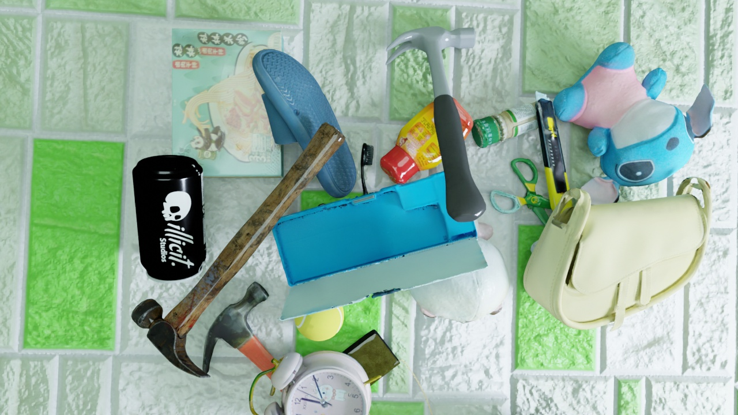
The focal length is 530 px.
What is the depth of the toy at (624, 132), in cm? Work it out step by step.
Opposite edges: (591, 199), (708, 87)
Real size ≈ 22.2 cm
Size in pixels = √((708 − 591)² + (199 − 87)²) = 162 px
Depth = focal length × real size / size in pixels = 530 × 22.2 / 162 = 72.6 cm
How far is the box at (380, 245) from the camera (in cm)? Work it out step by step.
Opposite edges: (284, 273), (472, 222)
Real size ≈ 22.9 cm
Size in pixels = √((472 − 284)² + (273 − 222)²) = 195 px
Depth = focal length × real size / size in pixels = 530 × 22.9 / 195 = 62.2 cm
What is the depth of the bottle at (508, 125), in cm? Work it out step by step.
Opposite edges: (472, 135), (536, 115)
Real size ≈ 9.3 cm
Size in pixels = √((536 − 472)² + (135 − 115)²) = 67 px
Depth = focal length × real size / size in pixels = 530 × 9.3 / 67 = 73.6 cm
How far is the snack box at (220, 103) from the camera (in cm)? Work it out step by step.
Opposite edges: (224, 29), (224, 177)
Real size ≈ 19.6 cm
Size in pixels = 177 − 29 = 148 px
Depth = focal length × real size / size in pixels = 530 × 19.6 / 148 = 70.2 cm
